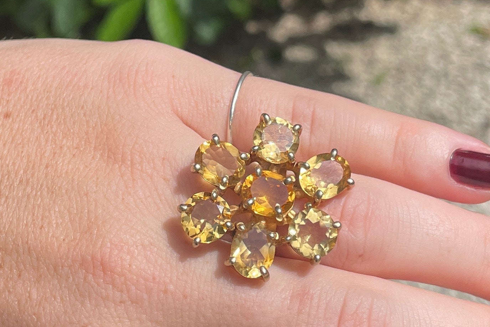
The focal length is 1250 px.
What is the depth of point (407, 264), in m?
0.259
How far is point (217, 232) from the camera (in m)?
0.239
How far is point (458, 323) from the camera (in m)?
0.244
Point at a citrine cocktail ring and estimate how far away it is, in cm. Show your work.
Pixel: (264, 196)
Edges: (180, 206), (352, 184)
Span in the image = sqrt((352 - 180)^2 + (206 - 184)^2) = 173 px
Real span: about 3.4 cm
Distance from the camera = focal length * real span / span in the image = 1250 * 3.4 / 173 = 24.6 cm
